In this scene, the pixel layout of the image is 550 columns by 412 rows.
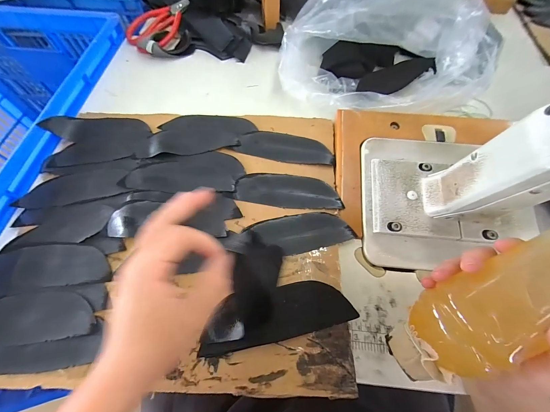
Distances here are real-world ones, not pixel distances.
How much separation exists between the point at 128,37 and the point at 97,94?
152 millimetres

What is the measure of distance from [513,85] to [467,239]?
18.60 inches

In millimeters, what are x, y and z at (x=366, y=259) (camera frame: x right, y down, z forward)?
(111, 65, 303)

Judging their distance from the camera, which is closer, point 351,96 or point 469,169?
point 469,169

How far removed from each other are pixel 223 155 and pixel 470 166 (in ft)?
0.956

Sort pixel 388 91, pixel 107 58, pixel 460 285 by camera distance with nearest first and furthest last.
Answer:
pixel 460 285 → pixel 388 91 → pixel 107 58

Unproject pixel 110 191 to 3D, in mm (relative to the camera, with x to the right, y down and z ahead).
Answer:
(-216, -19, 329)

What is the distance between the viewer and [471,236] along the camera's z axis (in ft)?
0.992

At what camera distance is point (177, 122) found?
0.387 m

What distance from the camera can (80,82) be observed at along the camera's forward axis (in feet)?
1.366

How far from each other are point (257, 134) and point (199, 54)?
0.243 m

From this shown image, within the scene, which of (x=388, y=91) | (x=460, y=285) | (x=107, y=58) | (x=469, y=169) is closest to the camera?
(x=460, y=285)

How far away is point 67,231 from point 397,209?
400mm

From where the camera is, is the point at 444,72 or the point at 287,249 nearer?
the point at 287,249

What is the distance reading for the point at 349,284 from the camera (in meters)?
0.286

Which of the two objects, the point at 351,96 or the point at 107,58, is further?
the point at 107,58

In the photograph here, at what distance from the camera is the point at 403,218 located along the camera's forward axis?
0.305 meters

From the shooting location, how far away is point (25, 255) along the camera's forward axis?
287 mm

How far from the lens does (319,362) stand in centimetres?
24.8

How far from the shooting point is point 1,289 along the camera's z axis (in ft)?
0.907

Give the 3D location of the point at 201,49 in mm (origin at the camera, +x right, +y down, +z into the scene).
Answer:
(-142, -301, 482)

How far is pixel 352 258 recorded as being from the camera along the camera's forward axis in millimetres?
303

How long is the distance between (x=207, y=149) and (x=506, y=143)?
331mm
